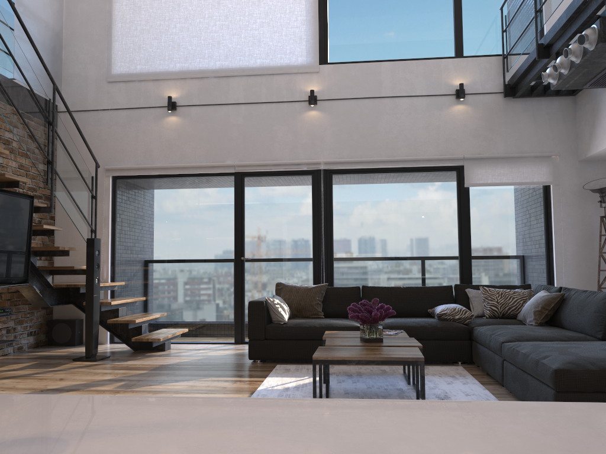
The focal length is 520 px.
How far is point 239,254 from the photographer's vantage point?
20.5 ft

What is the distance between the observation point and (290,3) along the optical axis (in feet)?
20.7

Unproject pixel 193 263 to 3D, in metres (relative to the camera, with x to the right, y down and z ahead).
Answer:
(-1.31, 0.35, 6.31)

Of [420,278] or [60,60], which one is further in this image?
[60,60]

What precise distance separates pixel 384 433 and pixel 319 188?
5.72m

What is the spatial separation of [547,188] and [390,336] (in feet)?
10.4

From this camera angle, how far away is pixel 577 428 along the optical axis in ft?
1.72

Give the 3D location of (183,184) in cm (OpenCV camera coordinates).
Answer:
(-145, -62, 639)

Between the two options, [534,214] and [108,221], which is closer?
[534,214]

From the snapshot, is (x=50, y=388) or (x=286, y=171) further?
(x=286, y=171)

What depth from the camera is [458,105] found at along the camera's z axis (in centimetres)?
605

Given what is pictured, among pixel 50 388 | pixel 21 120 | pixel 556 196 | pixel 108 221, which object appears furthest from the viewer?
pixel 108 221

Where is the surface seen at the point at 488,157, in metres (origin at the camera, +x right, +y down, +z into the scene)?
(2.10, -0.88, 5.94)

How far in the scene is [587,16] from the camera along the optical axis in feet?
13.3

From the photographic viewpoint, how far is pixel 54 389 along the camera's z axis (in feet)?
12.7

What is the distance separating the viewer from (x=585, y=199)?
5843 millimetres

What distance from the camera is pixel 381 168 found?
6.15 metres

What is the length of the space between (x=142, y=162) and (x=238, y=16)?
6.99 feet

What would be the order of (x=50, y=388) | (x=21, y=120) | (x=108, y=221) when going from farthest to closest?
(x=108, y=221)
(x=21, y=120)
(x=50, y=388)

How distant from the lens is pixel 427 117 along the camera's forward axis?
6079 millimetres

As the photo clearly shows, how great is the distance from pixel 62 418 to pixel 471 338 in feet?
15.0

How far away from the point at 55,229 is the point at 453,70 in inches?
182

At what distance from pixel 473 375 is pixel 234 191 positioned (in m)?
3.44
